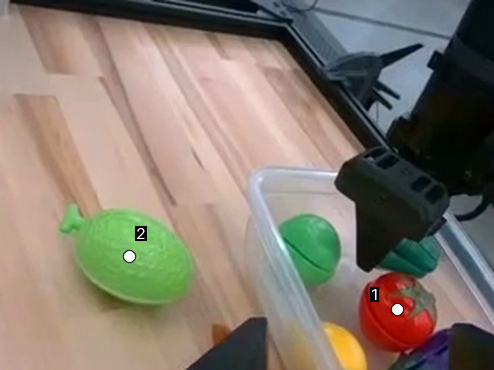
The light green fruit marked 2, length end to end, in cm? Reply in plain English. 8.3 cm.
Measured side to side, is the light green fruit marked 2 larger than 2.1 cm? yes
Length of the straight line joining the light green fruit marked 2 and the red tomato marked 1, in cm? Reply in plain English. Around 17.1 cm.
